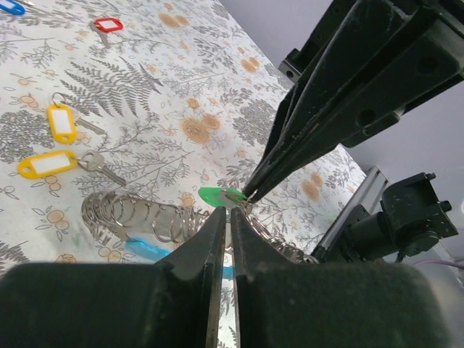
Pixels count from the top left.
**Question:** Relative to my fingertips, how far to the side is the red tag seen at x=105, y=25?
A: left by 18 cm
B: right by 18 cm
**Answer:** A

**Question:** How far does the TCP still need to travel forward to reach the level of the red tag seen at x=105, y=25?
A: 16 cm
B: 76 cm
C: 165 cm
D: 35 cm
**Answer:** D

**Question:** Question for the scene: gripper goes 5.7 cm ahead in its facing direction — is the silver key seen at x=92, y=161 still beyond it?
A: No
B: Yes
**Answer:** B

